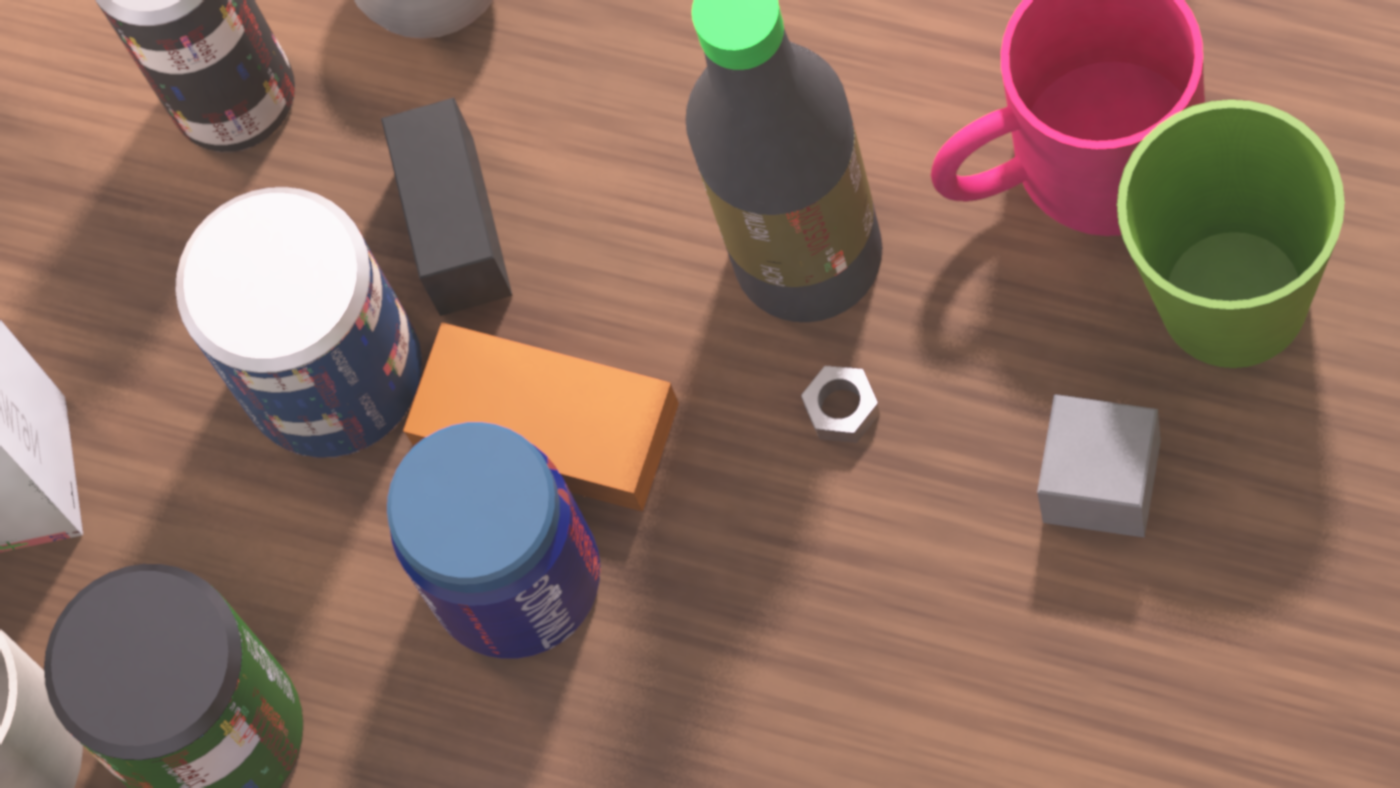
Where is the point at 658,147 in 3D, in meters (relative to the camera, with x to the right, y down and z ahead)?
(-0.017, -0.099, 1.673)

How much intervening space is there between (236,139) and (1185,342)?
39.2cm

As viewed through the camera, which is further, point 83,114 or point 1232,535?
point 83,114

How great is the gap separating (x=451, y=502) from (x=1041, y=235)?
10.67 inches

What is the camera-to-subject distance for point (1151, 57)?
163.9 cm

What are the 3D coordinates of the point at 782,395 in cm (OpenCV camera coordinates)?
(3.2, 0.1, 163.1)

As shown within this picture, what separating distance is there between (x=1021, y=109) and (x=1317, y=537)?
0.20 metres

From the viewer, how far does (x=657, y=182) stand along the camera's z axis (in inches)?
65.66

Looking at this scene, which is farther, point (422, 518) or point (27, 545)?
point (27, 545)

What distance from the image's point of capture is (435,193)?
5.352 feet

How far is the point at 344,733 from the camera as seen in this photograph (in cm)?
160.9

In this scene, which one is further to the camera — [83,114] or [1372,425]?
[83,114]

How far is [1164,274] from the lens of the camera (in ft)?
5.29

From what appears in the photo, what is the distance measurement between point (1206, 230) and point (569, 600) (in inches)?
11.32

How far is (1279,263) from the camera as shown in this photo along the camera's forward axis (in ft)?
5.31

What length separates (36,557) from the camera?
5.413 feet

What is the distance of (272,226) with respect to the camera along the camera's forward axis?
1563mm
